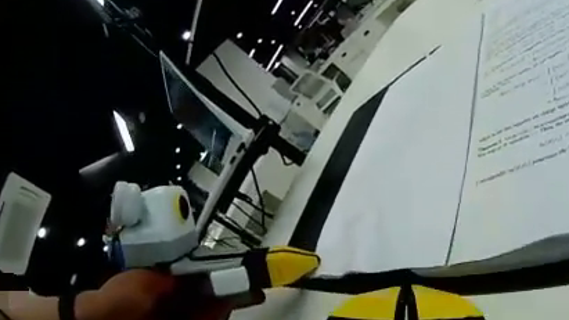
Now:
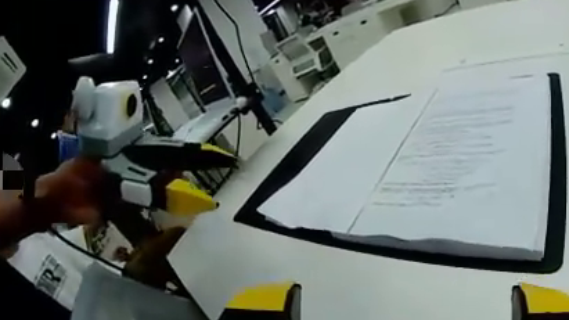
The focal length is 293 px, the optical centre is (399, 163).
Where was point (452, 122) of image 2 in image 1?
[536, 19]
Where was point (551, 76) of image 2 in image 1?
out of view
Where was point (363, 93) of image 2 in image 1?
[391, 71]
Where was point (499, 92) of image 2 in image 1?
out of view
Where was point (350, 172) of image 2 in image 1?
[411, 154]
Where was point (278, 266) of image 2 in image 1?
out of view
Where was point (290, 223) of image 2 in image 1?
[337, 273]
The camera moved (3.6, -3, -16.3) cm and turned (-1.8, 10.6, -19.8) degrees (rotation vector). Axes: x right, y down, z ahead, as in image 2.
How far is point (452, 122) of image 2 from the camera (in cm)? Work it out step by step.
Same point in image 1: (536, 19)
Lens distortion: too large to triangulate
Depth by eye ≈ 37.2 cm
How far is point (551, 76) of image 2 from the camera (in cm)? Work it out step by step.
Same point in image 1: out of view, so can't triangulate
Depth by eye ≈ 38.1 cm
